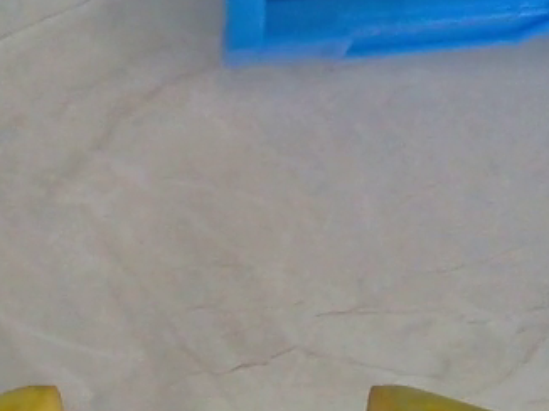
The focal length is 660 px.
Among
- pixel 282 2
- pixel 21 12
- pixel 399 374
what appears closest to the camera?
pixel 282 2

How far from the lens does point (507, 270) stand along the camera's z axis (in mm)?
280

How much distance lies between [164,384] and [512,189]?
0.162 metres

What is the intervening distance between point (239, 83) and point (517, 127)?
115mm

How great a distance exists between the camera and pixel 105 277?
26.0 cm

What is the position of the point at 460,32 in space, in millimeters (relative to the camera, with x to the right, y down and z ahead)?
(66, -62, 240)

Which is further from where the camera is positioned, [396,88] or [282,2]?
[396,88]

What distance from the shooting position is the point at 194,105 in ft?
0.864

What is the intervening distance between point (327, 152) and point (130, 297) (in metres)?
0.098

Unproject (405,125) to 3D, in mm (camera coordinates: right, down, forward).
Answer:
(52, -33, 274)

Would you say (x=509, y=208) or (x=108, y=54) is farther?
(x=509, y=208)

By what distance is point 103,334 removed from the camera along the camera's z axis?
0.855 feet

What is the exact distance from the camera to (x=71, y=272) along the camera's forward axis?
10.18 inches

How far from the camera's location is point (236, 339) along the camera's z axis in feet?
0.876

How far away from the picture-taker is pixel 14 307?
0.840 feet

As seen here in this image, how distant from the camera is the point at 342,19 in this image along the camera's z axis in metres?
0.212

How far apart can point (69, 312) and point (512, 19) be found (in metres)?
0.196

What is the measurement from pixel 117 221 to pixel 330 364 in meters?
0.103

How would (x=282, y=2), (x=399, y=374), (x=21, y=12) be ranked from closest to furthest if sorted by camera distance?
(x=282, y=2)
(x=21, y=12)
(x=399, y=374)

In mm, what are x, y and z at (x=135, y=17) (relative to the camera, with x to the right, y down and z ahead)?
(-56, -76, 260)

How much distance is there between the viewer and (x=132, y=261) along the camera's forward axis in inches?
10.29

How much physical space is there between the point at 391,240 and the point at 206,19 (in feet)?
0.382

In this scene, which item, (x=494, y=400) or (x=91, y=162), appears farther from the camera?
(x=494, y=400)
